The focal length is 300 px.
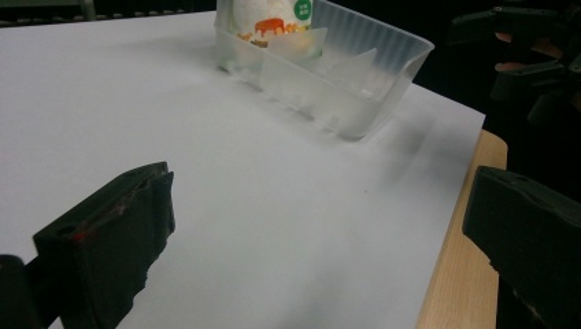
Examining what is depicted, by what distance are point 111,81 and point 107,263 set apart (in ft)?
0.995

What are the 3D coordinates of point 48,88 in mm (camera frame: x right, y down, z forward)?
(-222, -70, 271)

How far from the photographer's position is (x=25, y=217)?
174 millimetres

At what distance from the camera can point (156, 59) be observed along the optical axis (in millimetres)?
360

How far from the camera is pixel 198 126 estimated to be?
277 millimetres

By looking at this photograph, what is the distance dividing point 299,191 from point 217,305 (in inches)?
4.26

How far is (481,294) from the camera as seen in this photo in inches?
8.06

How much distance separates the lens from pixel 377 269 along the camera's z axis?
20.0 centimetres

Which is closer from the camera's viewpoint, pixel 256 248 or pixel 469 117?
pixel 256 248

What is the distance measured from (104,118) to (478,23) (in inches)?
13.61

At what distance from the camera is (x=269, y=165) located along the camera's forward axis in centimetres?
25.8

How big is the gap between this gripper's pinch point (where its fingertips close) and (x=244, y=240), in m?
0.100

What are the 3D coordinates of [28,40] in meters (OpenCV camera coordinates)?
(-0.293, -0.139, 0.330)

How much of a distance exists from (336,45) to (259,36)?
4.40 inches

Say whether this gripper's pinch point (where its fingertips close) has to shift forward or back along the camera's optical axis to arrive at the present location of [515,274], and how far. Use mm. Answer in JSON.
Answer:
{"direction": "back", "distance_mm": 42}

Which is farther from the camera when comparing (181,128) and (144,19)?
(144,19)

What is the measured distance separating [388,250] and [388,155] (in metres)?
0.123

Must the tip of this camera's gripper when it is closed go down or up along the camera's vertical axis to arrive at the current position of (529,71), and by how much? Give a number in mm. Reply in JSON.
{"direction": "up", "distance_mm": 74}

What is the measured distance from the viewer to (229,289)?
0.552 ft

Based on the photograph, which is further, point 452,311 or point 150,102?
point 150,102

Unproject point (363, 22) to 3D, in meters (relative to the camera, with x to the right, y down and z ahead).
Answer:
(0.092, -0.179, 0.373)

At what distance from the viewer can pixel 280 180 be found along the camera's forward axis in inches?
9.70

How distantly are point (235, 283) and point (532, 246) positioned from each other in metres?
0.145

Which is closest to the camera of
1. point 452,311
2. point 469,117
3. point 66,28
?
point 452,311

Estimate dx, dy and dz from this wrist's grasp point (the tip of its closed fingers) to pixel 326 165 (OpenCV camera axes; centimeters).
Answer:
(2.4, -0.7, 16.2)

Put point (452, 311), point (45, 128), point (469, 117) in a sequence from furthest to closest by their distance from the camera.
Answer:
point (469, 117) → point (45, 128) → point (452, 311)

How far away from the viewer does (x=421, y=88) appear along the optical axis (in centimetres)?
48.5
